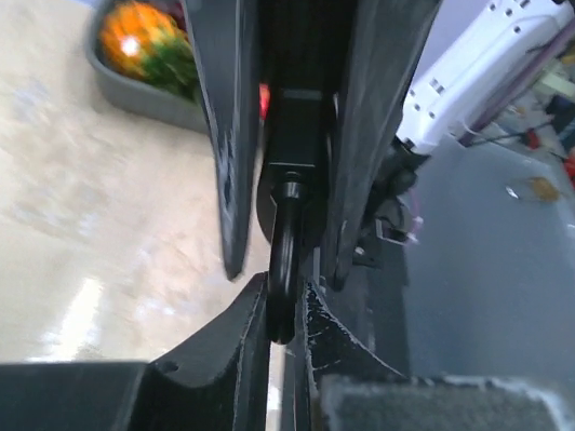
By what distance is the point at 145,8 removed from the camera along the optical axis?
20.42 inches

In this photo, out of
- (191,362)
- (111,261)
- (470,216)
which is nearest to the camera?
(191,362)

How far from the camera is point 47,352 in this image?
36.2 centimetres

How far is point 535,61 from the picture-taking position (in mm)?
696

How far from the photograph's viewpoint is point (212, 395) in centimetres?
6.3

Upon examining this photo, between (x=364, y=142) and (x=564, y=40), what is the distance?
29.67 inches

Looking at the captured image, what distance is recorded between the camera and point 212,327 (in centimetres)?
9.6

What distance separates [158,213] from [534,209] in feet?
2.232

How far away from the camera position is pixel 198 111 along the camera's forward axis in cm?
52.6

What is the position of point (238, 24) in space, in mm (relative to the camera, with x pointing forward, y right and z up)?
(100, -12, 45)

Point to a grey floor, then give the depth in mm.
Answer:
(495, 308), 581 mm

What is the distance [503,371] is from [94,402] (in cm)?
59.3

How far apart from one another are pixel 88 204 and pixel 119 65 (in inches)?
7.16

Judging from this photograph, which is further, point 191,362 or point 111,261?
point 111,261

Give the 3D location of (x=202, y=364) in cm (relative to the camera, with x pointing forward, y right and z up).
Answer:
(7.6, -1.5, -2.7)

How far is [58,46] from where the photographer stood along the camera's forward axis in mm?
573

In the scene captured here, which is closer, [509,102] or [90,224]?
[90,224]

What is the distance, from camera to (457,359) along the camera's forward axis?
0.506 m
